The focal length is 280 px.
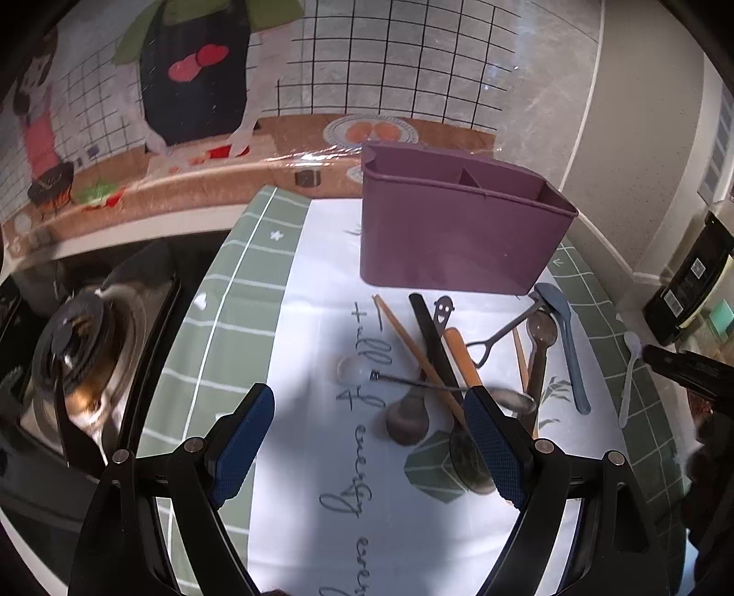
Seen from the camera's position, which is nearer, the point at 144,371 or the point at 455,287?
the point at 144,371

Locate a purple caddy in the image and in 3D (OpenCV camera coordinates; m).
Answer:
[453,238], at (0.067, -0.055, 0.208)

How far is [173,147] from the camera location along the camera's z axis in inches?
10.59

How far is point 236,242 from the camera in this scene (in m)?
0.256

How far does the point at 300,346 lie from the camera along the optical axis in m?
0.202

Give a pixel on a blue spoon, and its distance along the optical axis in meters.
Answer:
(569, 344), 0.219 meters

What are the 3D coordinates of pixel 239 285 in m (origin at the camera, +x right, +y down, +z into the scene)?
(-0.111, -0.021, 0.225)

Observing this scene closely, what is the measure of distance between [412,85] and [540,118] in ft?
0.620

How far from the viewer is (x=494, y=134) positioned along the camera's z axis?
29.8 cm

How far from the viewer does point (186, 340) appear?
0.594 feet

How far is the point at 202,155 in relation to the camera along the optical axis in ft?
0.948

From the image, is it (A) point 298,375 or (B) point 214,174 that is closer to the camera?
(A) point 298,375

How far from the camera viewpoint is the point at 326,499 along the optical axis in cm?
13.6

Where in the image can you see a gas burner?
(79, 361)

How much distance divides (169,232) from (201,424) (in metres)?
0.276

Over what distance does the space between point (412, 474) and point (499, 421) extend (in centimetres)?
9.3

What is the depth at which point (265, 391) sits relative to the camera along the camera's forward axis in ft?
0.336

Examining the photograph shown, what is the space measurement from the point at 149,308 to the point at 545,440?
28.6 cm

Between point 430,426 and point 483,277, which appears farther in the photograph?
point 483,277

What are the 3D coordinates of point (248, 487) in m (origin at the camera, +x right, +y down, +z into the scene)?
(-0.071, 0.106, 0.133)
